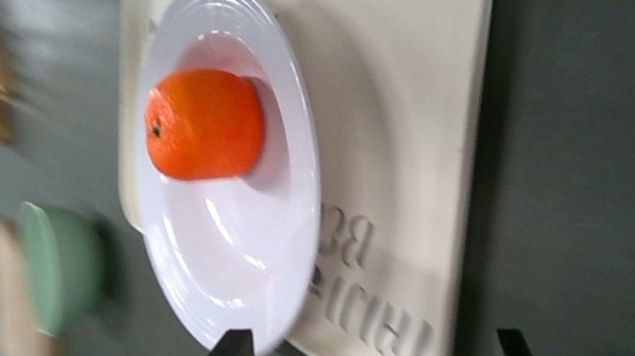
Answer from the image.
The distance from the camera to the orange seen at x=203, y=112 is 30.2 centimetres.
The physical width of the orange seen at x=203, y=112 comes out to 6.5 centimetres.
The camera is separated from the plate by 36.4 centimetres.
